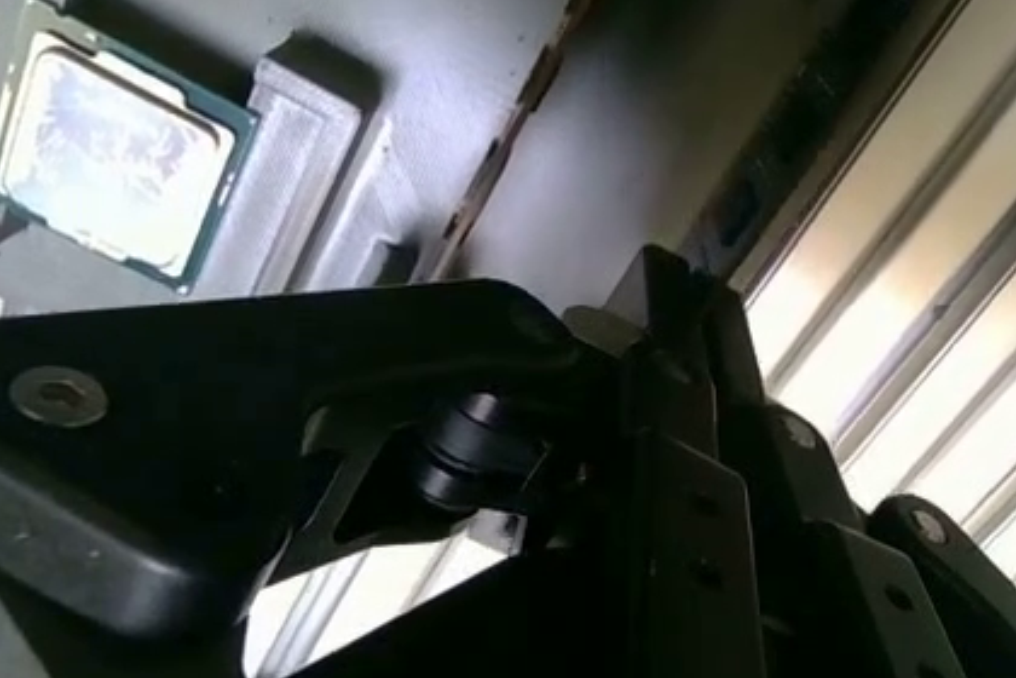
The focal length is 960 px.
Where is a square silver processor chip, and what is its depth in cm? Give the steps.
Location: (102, 156)
Edge pixels: (8, 114), (217, 198)
Apparent size = √((217 - 8)² + (198 - 114)²) = 225 px
Real size ≈ 3.4 cm
Depth = focal length · real size / apparent size = 960 · 3.4 / 225 = 14.5 cm
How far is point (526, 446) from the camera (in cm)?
11.0
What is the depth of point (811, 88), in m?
0.15
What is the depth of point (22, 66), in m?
0.15
